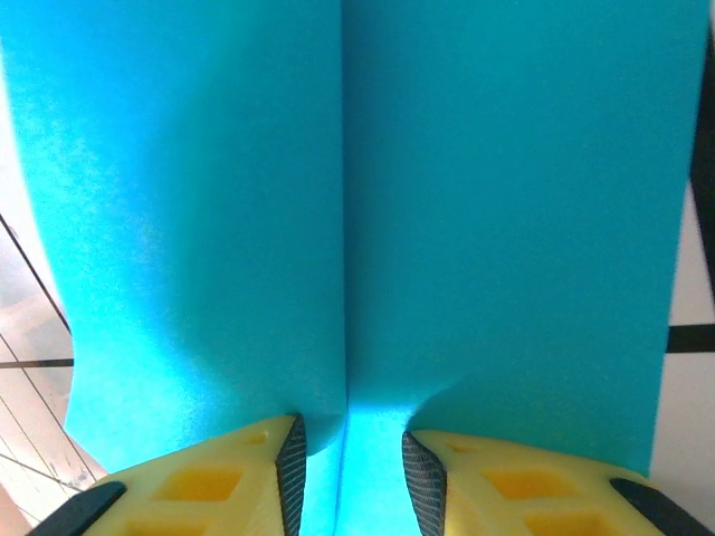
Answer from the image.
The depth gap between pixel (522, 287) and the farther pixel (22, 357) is 5.4 inches.
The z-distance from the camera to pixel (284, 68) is 2.4 inches.
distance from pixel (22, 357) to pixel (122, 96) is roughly 7.2 inches
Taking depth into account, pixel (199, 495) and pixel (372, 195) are 2.2 inches apart.
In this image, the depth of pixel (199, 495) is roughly 2.8 inches.
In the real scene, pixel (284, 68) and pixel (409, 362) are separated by 1.9 inches, point to point.
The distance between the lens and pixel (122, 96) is 2.8 inches.
